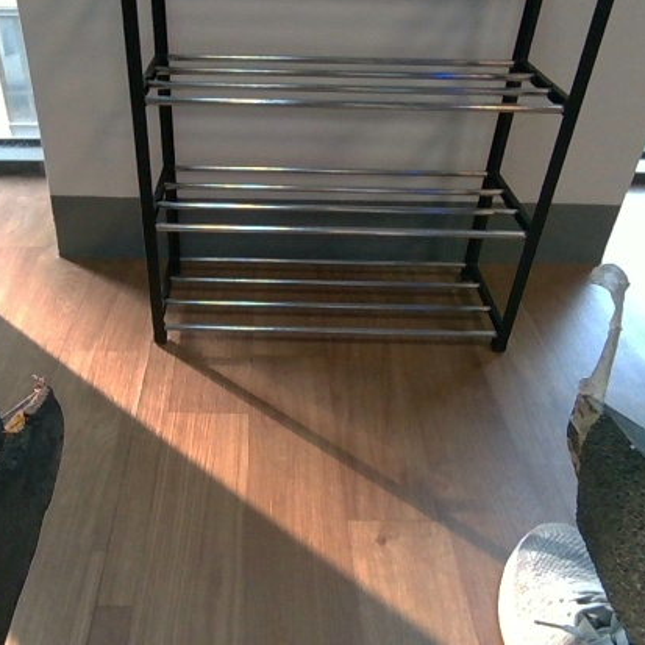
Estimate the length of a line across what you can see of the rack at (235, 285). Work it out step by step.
Actual size ~ 49.4 cm
Edges: (133, 123), (575, 123)
Size in the image = 575 - 133 = 442 px
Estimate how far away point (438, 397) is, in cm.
79.2
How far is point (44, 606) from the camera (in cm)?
57.7
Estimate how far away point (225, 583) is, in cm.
59.6
